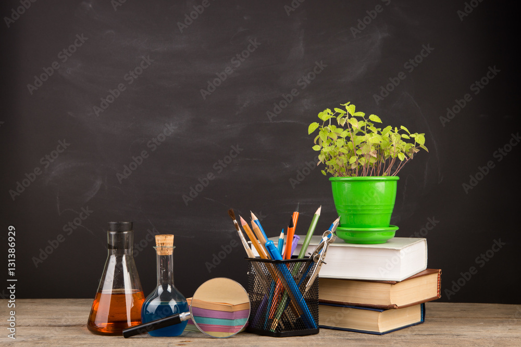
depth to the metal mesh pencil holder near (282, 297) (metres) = 0.973
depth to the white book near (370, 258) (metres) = 1.008
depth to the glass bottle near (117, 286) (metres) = 0.999
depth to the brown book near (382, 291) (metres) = 0.999
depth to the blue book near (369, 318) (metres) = 1.004
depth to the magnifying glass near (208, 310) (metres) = 0.970
